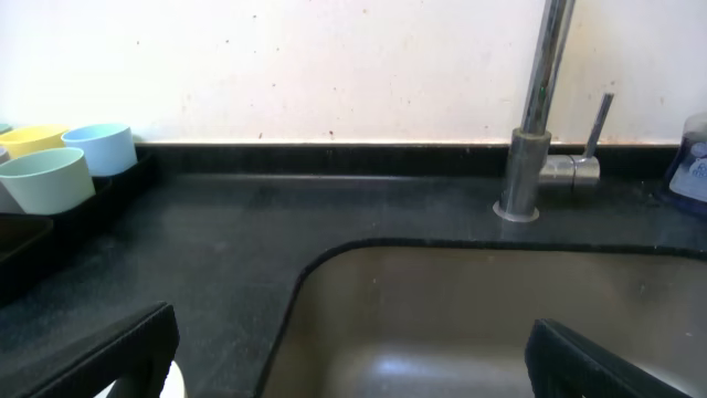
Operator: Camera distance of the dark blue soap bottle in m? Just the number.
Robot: 0.406
